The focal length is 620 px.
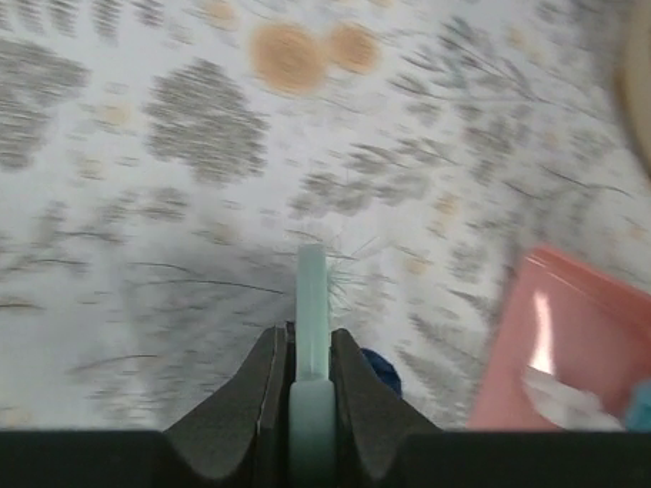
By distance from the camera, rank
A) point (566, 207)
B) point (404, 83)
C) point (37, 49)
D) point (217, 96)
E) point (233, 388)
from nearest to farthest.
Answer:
point (233, 388) → point (37, 49) → point (217, 96) → point (404, 83) → point (566, 207)

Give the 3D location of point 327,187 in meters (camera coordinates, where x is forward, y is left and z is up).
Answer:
(0.319, -0.001, 0.029)

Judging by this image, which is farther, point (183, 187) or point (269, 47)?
point (269, 47)

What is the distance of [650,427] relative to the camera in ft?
1.170

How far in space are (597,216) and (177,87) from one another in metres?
0.273

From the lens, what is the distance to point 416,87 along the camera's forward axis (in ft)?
1.161

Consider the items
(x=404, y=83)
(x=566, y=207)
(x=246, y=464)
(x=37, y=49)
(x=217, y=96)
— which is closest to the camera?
(x=246, y=464)

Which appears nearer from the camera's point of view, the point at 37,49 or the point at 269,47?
the point at 37,49

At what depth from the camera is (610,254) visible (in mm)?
396

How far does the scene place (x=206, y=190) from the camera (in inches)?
11.47

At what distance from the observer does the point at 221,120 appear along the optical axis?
301 mm

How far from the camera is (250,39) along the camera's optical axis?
31.6 centimetres

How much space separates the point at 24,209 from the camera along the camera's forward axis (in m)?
0.256

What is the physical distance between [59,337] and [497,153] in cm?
26.2

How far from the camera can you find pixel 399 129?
13.55 inches

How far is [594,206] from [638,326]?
0.080 metres

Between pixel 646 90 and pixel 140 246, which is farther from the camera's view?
pixel 646 90

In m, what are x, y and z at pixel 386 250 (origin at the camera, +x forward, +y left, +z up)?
(0.327, -0.032, -0.004)

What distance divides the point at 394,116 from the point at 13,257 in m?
0.207

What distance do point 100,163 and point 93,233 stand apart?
3.2cm

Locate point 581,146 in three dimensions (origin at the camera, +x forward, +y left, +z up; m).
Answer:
(0.402, -0.167, 0.064)

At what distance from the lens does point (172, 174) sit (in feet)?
0.937

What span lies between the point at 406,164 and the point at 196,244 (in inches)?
5.01
